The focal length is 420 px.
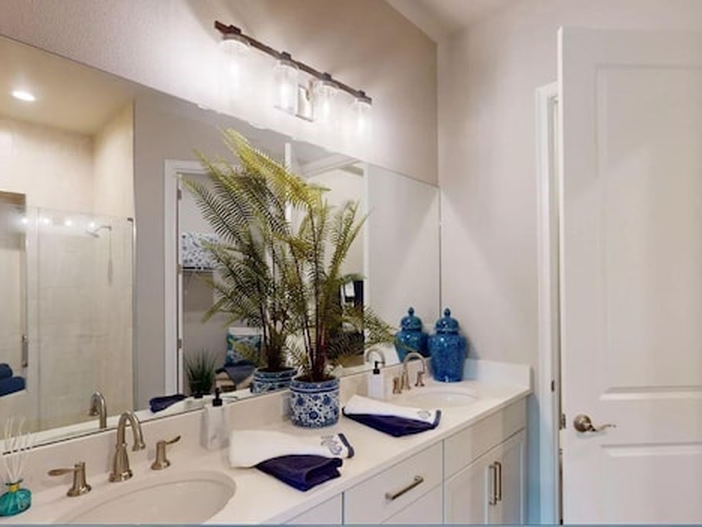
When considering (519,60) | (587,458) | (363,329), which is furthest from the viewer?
(519,60)

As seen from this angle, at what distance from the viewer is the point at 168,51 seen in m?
1.33

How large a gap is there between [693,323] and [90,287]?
6.07ft

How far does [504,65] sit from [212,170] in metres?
1.59

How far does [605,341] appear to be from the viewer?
137 centimetres

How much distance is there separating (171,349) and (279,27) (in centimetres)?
126

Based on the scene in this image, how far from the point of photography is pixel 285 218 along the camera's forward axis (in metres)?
1.53

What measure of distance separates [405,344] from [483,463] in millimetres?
679

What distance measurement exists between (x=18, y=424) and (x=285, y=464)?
643 millimetres

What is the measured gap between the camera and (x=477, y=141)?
7.30ft

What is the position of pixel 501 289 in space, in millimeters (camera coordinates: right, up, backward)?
(759, -128, -2094)

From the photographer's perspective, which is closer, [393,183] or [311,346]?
[311,346]

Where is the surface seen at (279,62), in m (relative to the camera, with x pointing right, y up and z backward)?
(-0.27, 0.76, -1.61)

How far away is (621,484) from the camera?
4.45 ft

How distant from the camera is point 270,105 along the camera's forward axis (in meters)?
1.63

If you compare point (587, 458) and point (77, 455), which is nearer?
point (77, 455)

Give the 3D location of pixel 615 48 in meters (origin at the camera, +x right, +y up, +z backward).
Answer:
(0.90, 0.73, -1.40)

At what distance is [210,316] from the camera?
1.41 m

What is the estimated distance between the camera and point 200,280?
4.55 ft

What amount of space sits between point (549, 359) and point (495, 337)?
28cm

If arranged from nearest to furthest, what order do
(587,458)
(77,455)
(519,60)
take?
(77,455), (587,458), (519,60)

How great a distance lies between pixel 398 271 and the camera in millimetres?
2181
